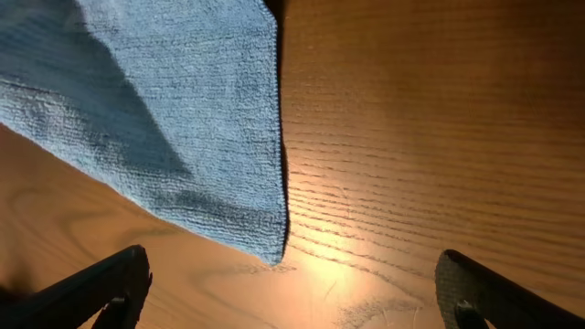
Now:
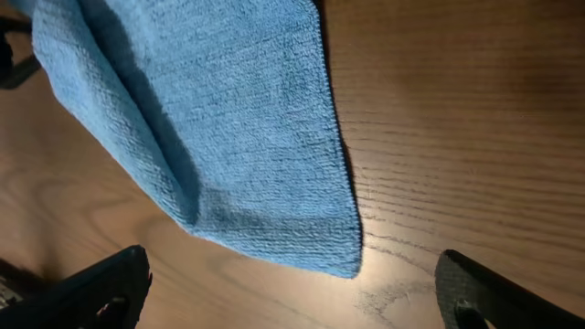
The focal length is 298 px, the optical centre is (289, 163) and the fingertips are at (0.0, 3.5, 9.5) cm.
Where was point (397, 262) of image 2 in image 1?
[373, 280]
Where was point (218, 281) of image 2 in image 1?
[200, 297]
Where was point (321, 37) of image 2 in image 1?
[276, 46]
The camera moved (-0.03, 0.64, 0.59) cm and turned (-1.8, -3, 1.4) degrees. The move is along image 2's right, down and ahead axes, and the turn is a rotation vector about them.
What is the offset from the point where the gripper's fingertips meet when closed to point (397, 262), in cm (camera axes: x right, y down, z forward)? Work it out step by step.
In image 1: (373, 280)
Lens distortion: small
Corrected for the turn = (373, 280) rotated by (1.8, 3, -1.4) degrees = (392, 269)
Shift in y = 269 - 262 = 7 px, too small to triangulate
Depth ≈ 18.1 cm
Right of the camera = (x - centre x) * depth / focal length = (397 - 289) * 18.1 / 298 = 6.6 cm
Down from the camera = (y - centre y) * depth / focal length = (262 - 163) * 18.1 / 298 = 6.0 cm
Offset = (right, down, depth) - fingertips = (6.6, 6.0, 18.1) - (0.0, 3.5, 9.5) = (6.6, 2.5, 8.6) cm
Between the fingers? no
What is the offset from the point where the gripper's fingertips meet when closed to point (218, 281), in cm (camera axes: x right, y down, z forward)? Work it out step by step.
In image 1: (200, 297)
Lens distortion: small
Corrected for the turn = (200, 297) rotated by (1.8, 3, -1.4) degrees = (221, 286)
Shift in y = 286 - 281 = 5 px, too small to triangulate
Depth ≈ 26.5 cm
Right of the camera = (x - centre x) * depth / focal length = (218 - 289) * 26.5 / 298 = -6.3 cm
Down from the camera = (y - centre y) * depth / focal length = (281 - 163) * 26.5 / 298 = 10.5 cm
Offset = (right, down, depth) - fingertips = (-6.3, 10.5, 26.5) - (0.0, 3.5, 9.5) = (-6.3, 7.0, 17.0) cm
Between the fingers? no
